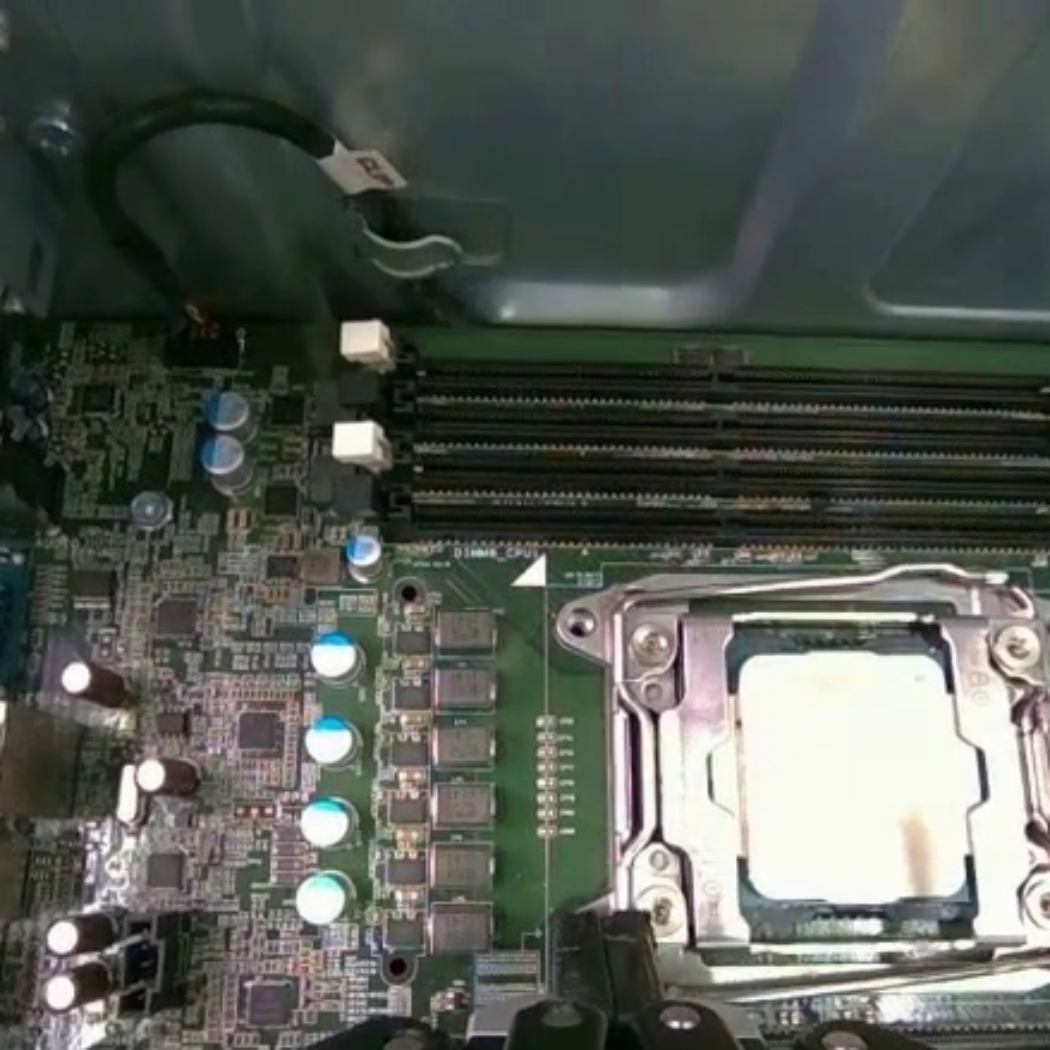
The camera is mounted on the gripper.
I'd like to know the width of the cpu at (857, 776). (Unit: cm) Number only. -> 4.5
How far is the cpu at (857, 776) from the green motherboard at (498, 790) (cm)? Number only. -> 6.4
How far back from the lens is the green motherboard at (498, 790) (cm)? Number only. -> 17.3
